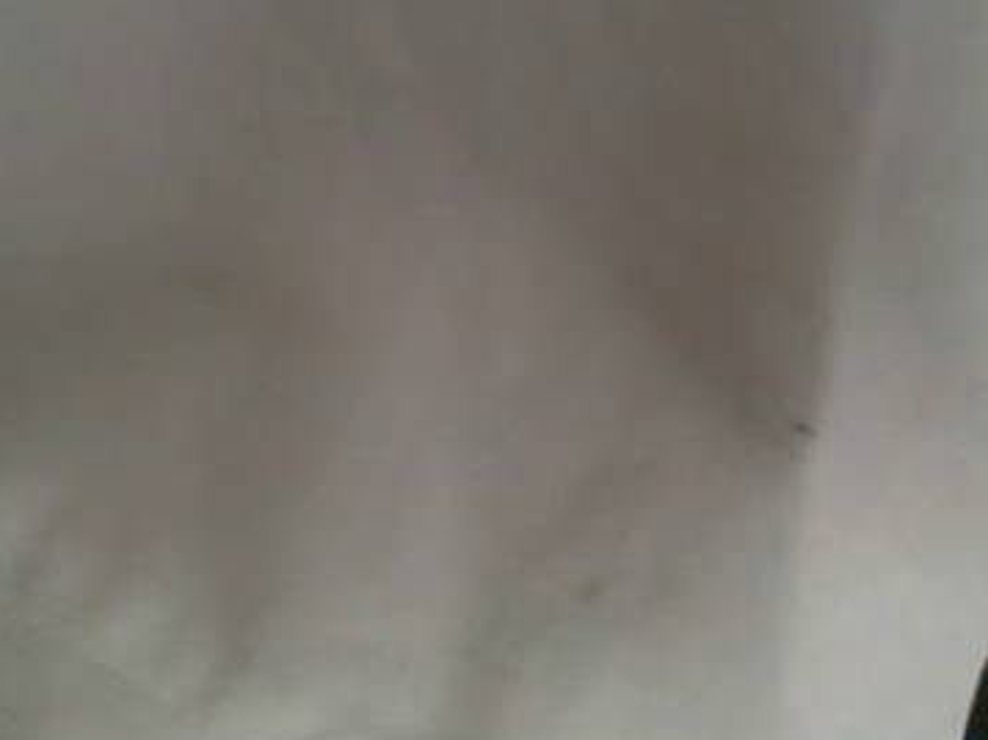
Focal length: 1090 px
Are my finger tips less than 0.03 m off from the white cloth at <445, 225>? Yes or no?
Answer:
no
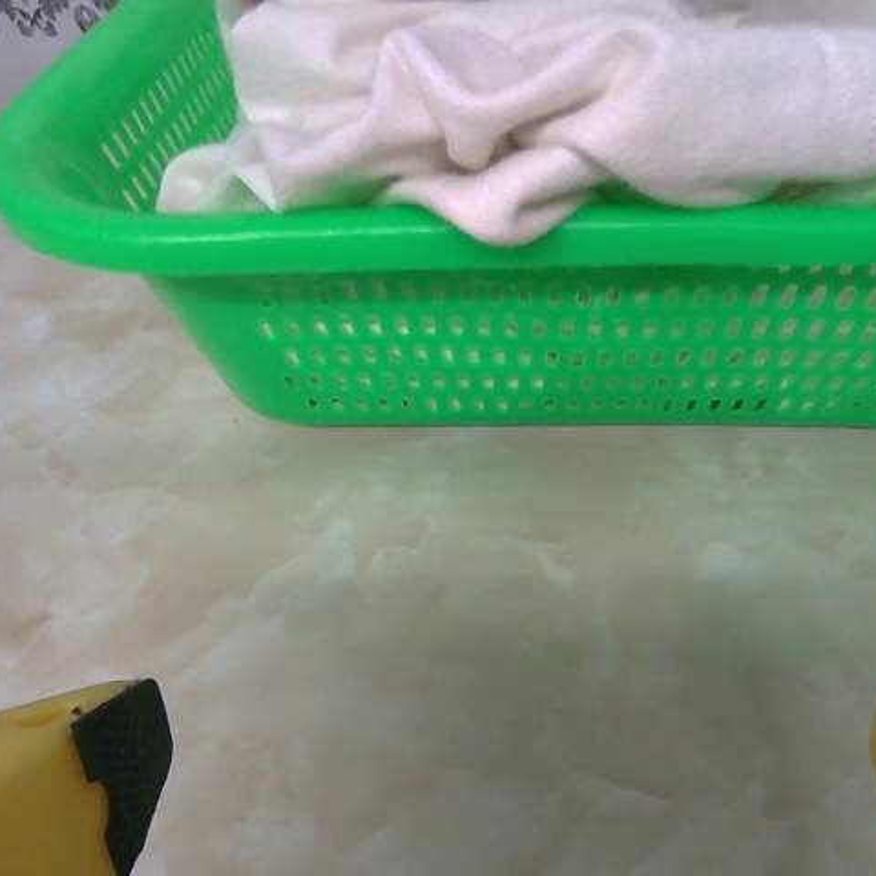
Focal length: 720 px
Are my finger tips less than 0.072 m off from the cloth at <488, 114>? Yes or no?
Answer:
no
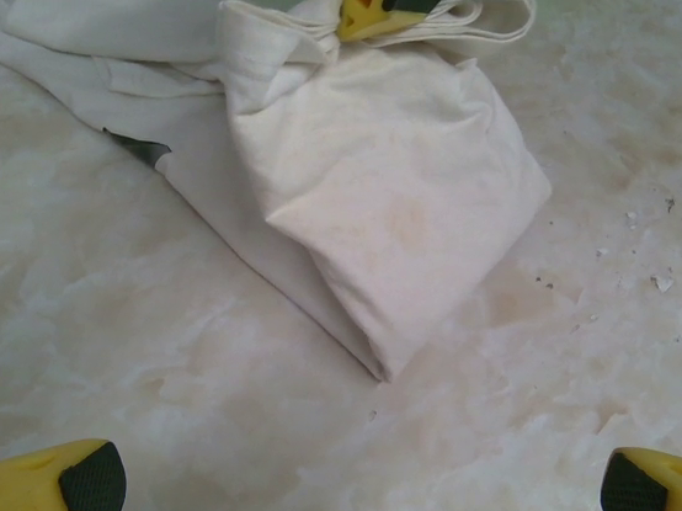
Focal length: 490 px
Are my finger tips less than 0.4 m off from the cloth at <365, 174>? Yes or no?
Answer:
yes
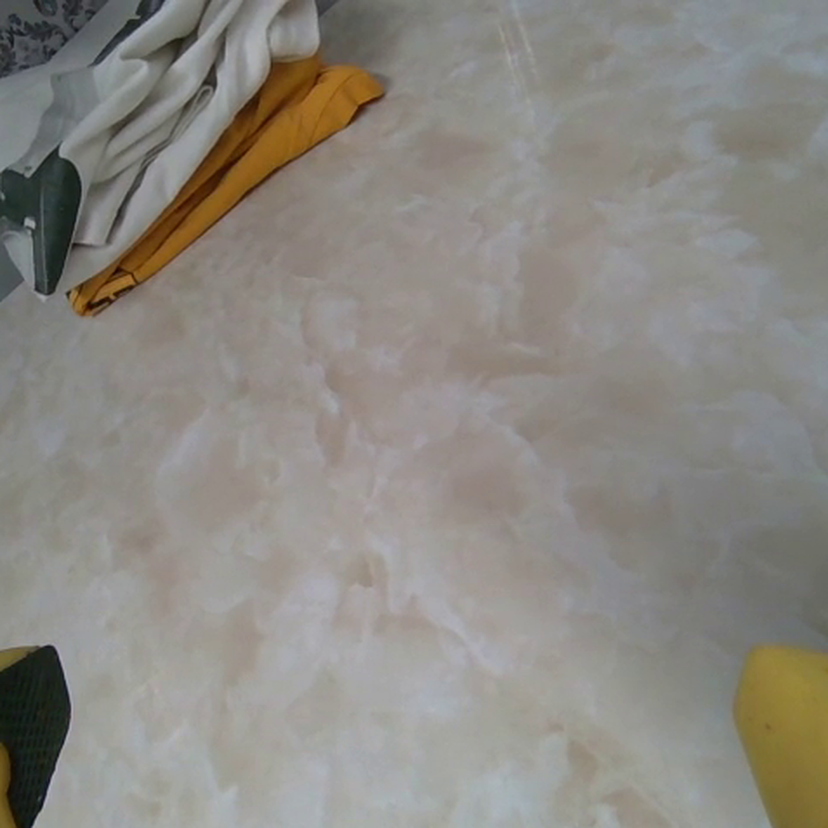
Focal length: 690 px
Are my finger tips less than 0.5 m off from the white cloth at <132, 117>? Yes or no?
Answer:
yes
